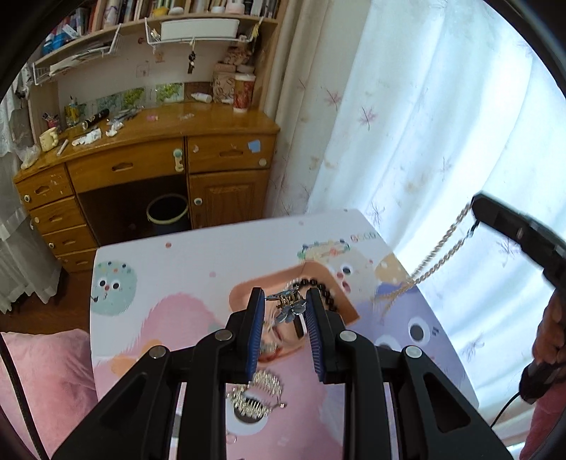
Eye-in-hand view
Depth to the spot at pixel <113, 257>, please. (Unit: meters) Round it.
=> It's 0.33 meters away.
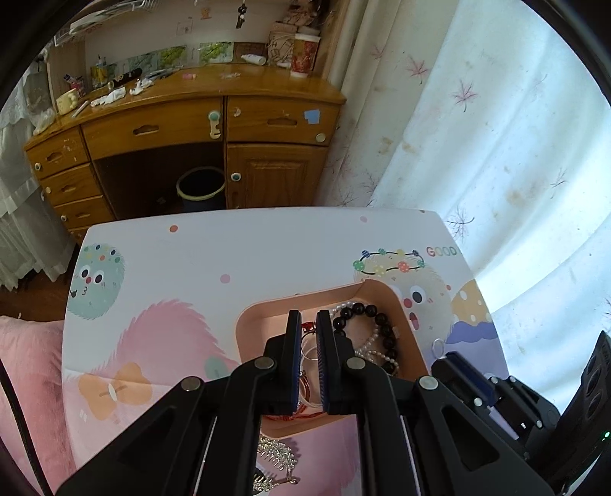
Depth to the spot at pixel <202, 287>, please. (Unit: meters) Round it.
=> It's 0.26 meters away.
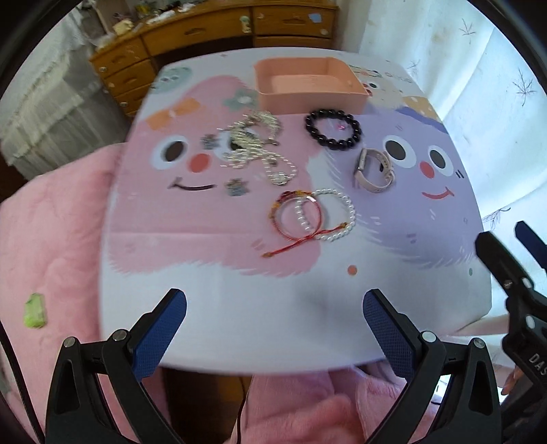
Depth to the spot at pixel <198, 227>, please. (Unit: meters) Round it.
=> It's 0.26 meters away.
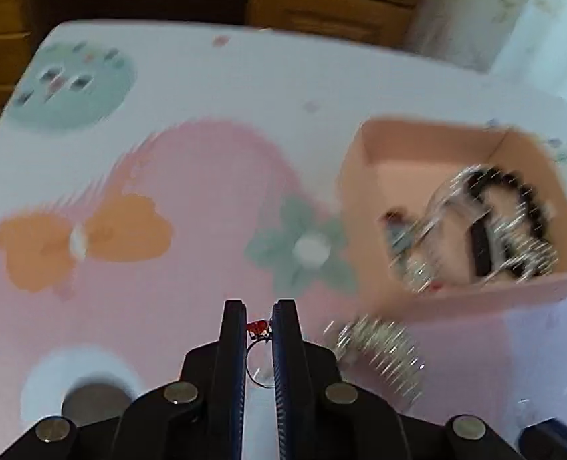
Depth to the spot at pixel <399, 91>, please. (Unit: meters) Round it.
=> It's 0.36 meters away.
